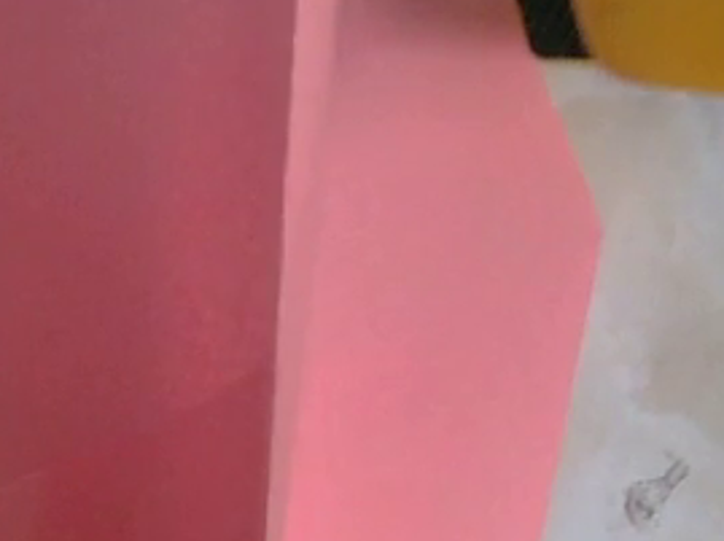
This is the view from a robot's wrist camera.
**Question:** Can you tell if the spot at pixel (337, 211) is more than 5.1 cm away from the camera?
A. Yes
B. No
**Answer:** A

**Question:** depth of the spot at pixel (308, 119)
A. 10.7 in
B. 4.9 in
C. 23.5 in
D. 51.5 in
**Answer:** B

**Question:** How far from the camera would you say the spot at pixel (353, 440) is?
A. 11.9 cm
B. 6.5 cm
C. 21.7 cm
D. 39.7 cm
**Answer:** A

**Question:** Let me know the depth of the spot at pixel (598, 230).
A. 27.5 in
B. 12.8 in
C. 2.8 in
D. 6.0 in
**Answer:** D

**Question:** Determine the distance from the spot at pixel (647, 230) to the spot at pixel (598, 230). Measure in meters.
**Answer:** 0.010 m.

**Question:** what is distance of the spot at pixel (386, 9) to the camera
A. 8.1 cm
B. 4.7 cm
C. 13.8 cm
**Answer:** C

